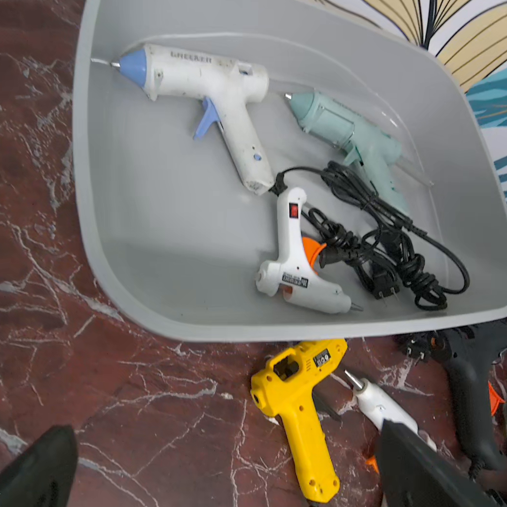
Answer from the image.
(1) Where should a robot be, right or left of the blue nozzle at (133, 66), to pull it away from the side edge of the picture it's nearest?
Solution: Right.
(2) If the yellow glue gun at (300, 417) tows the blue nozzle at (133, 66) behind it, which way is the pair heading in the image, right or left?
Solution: Right.
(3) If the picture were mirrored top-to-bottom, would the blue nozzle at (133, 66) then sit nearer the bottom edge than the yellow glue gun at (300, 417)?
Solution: Yes.
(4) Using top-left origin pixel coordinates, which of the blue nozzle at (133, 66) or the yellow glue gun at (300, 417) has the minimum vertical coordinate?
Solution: The blue nozzle.
